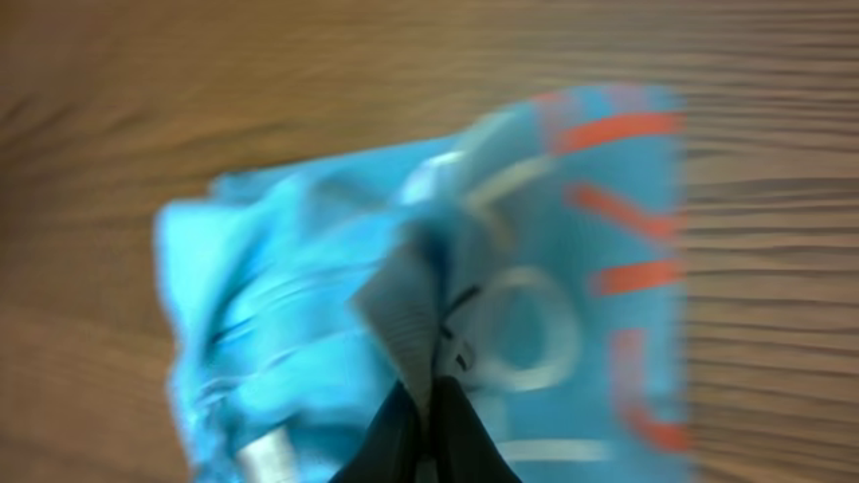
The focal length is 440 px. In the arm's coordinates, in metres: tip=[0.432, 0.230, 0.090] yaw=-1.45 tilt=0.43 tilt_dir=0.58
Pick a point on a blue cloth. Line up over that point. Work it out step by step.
Blue cloth: pixel (538, 193)
Where the gripper would land: (464, 322)
Error right in the image ≈ 0.027 m
Error up in the image ≈ 0.050 m
Image right, in the arm's axes = (cos(yaw), sin(yaw)) = (cos(-1.45), sin(-1.45)) = (0.121, -0.993)
Image up, in the arm's axes = (-sin(yaw), cos(yaw)) = (0.993, 0.121)
Move = error right * image right + error up * image up = 0.027 * (0.121, -0.993) + 0.050 * (0.993, 0.121) = (0.053, -0.021) m
Goal = tip + move = (0.432, 0.230) + (0.053, -0.021) = (0.485, 0.209) m
Distance to move = sqrt(0.053^2 + (-0.021)^2) = 0.057 m
Lined up before moving (within 0.02 m)? 0.057 >= 0.02, so no
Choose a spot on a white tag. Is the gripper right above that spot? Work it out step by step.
White tag: pixel (266, 456)
Where the gripper would land: (464, 322)
Error right in the image ≈ -0.074 m
Error up in the image ≈ -0.052 m
Image right, in the arm's axes = (cos(yaw), sin(yaw)) = (cos(-1.45), sin(-1.45)) = (0.121, -0.993)
Image up, in the arm's axes = (-sin(yaw), cos(yaw)) = (0.993, 0.121)
Move = error right * image right + error up * image up = -0.074 * (0.121, -0.993) + (-0.052) * (0.993, 0.121) = (-0.061, 0.067) m
Goal = tip + move = (0.432, 0.230) + (-0.061, 0.067) = (0.371, 0.297) m
Distance to move = sqrt((-0.061)^2 + 0.067^2) = 0.091 m
Lined up (within 0.02 m)? 0.091 >= 0.02, so no
